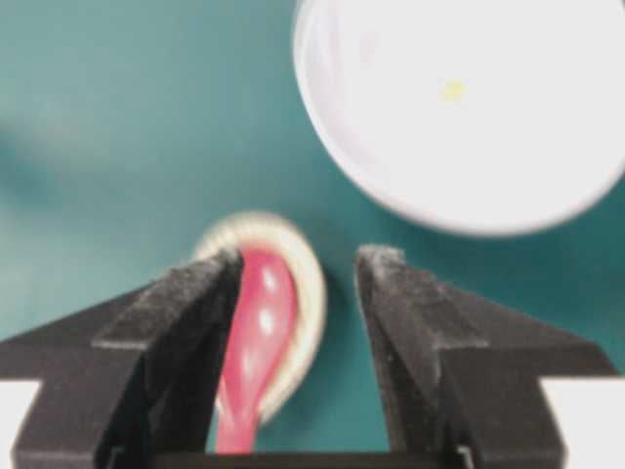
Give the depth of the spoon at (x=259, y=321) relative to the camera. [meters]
0.290 meters
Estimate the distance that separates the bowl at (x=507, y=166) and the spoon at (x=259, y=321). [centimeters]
14.3 centimeters
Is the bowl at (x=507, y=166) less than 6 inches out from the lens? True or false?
false
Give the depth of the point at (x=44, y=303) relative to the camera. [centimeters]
31.4 centimeters
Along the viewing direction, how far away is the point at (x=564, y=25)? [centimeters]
30.4 centimeters
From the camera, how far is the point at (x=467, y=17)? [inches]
12.9 inches
